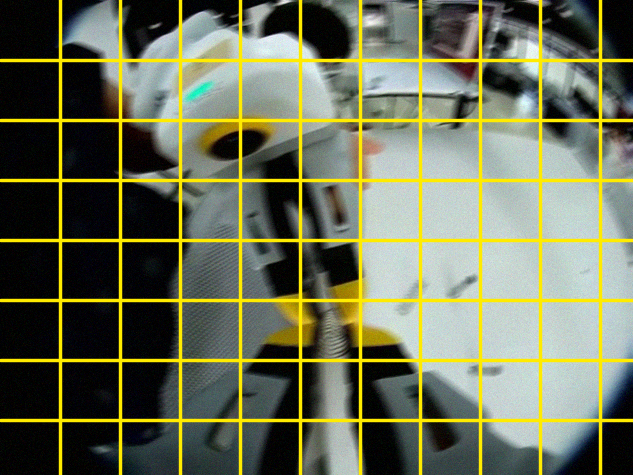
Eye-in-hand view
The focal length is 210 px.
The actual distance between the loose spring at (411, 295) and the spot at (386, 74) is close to 49.0 centimeters.
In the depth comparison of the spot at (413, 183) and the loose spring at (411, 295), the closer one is the loose spring at (411, 295).
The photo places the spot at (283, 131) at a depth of 7.6 centimeters.
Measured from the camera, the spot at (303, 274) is 13.5 centimeters away.
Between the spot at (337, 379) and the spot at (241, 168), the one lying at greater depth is the spot at (337, 379).
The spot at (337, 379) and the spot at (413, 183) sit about 35.1 centimeters from each other.
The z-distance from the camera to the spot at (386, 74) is 39.2 centimeters.
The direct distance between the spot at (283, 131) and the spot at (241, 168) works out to 4.1 centimeters.
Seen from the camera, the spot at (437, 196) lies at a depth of 34.4 centimeters.
